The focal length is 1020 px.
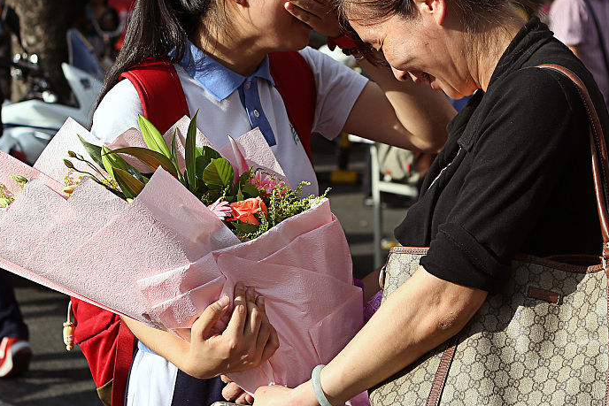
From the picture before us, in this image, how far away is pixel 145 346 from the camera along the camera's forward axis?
2.13 m

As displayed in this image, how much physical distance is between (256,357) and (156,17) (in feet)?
2.71

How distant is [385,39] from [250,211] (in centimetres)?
41

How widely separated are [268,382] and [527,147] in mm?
680

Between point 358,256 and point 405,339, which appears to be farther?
point 358,256

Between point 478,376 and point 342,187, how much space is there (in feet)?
27.7

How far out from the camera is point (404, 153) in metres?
6.44

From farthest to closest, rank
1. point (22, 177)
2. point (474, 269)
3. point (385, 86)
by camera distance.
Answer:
point (385, 86), point (22, 177), point (474, 269)

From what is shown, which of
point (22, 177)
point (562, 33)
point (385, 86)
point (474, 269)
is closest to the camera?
point (474, 269)

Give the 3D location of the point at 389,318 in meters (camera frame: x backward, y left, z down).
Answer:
(-1.74, -0.15, 0.20)

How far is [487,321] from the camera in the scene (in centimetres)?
170

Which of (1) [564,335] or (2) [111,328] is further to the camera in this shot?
(2) [111,328]

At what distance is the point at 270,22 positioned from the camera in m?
2.20

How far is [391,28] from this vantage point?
6.08 ft

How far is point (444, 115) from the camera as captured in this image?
2612 millimetres

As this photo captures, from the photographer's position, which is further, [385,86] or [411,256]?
[385,86]

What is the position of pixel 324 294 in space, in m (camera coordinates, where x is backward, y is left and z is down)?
(-1.93, -0.04, 0.17)

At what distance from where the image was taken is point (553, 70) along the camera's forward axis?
167 centimetres

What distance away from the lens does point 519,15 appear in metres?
1.88

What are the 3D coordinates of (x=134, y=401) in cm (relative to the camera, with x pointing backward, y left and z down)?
(-216, 35, 41)

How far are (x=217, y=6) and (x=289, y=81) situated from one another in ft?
1.00

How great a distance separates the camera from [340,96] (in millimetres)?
2559

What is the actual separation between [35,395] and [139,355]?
302 cm
